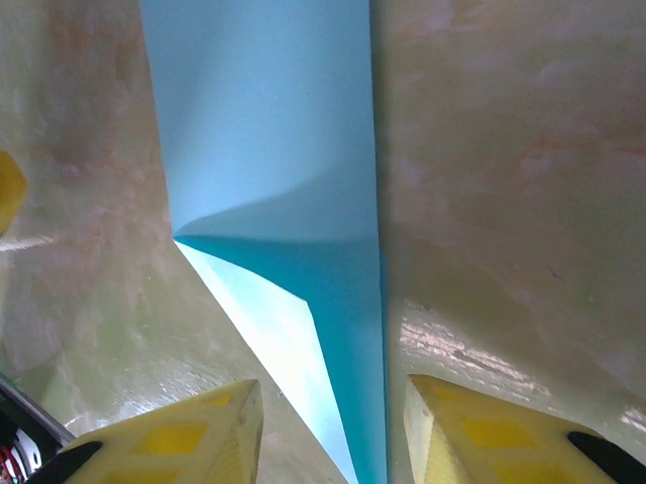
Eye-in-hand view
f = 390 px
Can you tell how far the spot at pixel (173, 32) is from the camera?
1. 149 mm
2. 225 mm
1

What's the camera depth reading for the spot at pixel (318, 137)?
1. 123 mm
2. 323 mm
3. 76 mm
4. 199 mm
1

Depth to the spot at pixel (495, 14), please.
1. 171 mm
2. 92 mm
2

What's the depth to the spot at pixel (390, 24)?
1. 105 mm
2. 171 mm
1

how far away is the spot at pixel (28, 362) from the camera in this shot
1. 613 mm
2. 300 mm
2

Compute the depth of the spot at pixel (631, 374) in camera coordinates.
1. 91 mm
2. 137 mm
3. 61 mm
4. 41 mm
1

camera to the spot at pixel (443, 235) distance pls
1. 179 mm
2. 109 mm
2

